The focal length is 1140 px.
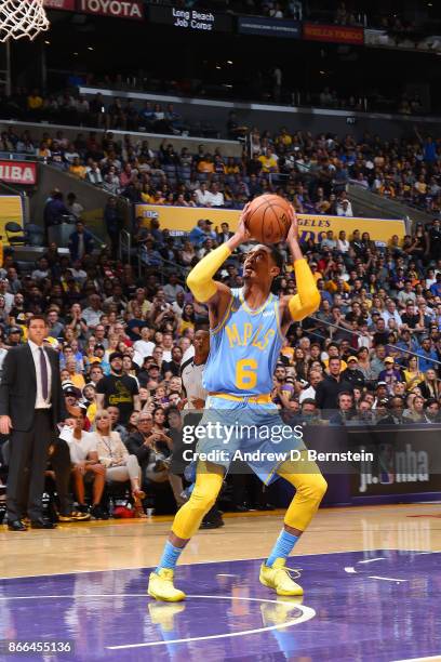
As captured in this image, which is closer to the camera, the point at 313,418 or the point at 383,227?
the point at 313,418

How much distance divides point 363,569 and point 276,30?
2794 centimetres

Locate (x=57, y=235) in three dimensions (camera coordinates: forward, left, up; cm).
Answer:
(2228, 318, 187)

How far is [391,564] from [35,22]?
5991mm

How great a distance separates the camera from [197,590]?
7359mm

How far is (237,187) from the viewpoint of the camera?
27.1 m

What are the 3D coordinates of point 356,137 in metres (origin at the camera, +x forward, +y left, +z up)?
(36.91, -4.39, 6.25)

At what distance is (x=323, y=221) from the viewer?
2645 centimetres

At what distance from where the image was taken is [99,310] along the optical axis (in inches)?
734

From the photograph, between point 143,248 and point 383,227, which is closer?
point 143,248

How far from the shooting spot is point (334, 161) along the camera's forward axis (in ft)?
104

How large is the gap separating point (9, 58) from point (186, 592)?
2767cm

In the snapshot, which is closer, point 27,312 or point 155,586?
point 155,586

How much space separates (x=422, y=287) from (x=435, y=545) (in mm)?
15103

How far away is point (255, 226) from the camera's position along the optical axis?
6988mm

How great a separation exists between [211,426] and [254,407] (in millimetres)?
298

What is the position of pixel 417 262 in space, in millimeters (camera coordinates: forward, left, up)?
(26484, -4583, 1595)

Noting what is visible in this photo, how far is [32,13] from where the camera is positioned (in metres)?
11.3

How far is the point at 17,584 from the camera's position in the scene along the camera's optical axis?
25.0 feet

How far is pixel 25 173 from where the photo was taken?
2409 cm

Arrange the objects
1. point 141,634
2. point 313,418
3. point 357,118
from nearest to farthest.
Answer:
point 141,634, point 313,418, point 357,118

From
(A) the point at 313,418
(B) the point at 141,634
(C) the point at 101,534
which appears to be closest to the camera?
(B) the point at 141,634

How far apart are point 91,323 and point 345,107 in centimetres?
2145
